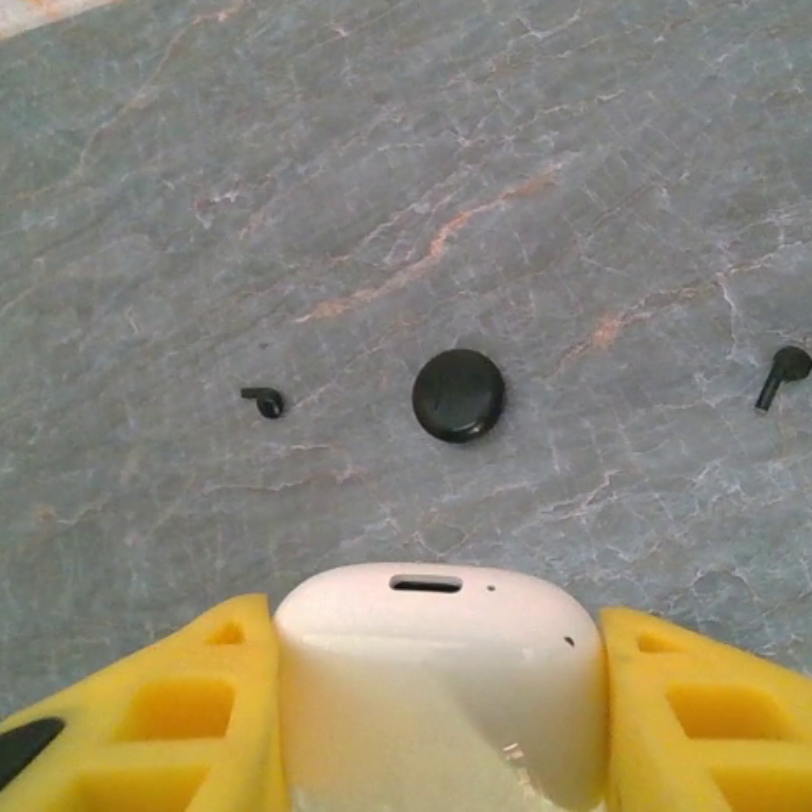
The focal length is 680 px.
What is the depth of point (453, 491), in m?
0.353
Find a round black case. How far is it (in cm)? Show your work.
Position in the image: (460, 395)
Edges: (459, 348), (459, 442)
Apparent span = 442 - 348 = 94 px
Actual span ~ 4.9 cm
Distance = focal length * actual span / apparent span = 680 * 4.9 / 94 = 35.4 cm
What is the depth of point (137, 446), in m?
0.434
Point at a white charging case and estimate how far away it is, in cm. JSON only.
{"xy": [439, 681], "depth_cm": 7.8}
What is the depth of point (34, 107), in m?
0.573
